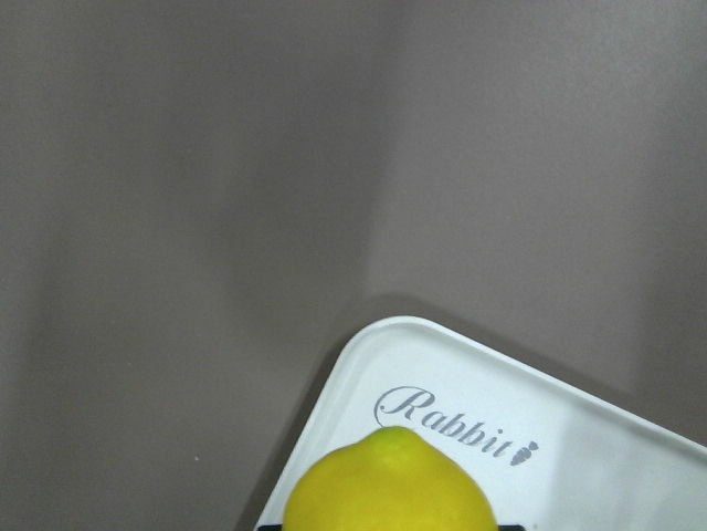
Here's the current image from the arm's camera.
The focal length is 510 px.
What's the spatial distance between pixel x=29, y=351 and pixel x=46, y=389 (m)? About 0.022 meters.
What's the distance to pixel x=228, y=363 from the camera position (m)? About 0.264 meters.
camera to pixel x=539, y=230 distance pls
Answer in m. About 0.258 meters.
